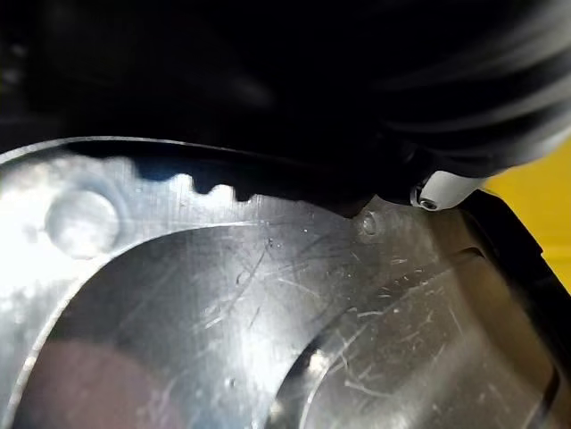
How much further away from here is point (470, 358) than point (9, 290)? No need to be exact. Around 89 millimetres.
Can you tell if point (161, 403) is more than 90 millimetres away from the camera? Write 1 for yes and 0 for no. 0
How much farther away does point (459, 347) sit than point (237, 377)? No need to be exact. Around 64 millimetres.
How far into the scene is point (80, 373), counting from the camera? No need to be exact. Around 65 millimetres.
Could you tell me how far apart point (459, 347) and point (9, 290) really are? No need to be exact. Around 175 millimetres.
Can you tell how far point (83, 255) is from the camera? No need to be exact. Around 73 millimetres.
